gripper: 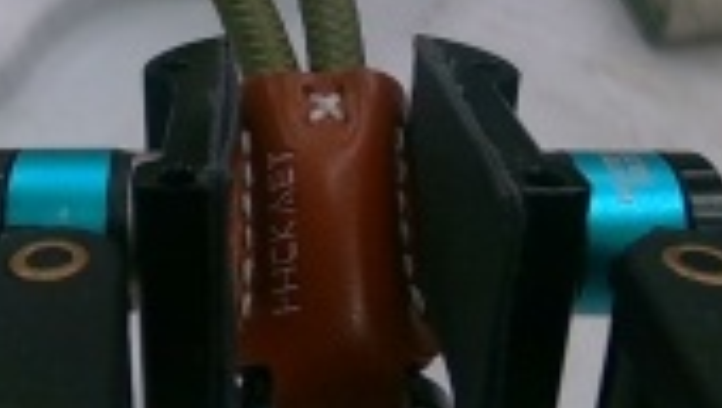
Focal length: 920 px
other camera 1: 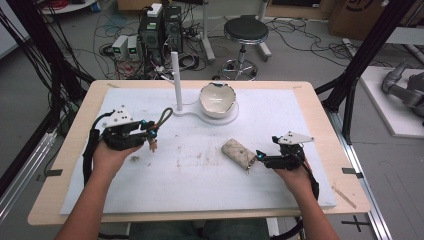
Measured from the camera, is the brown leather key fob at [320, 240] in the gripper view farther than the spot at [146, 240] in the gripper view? yes
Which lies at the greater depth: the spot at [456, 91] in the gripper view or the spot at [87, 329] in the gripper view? It would be the spot at [456, 91] in the gripper view.
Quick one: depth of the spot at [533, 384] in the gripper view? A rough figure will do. The camera is 4 inches from the spot at [533, 384] in the gripper view.
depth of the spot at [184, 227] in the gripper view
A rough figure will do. Estimated at 3 inches.
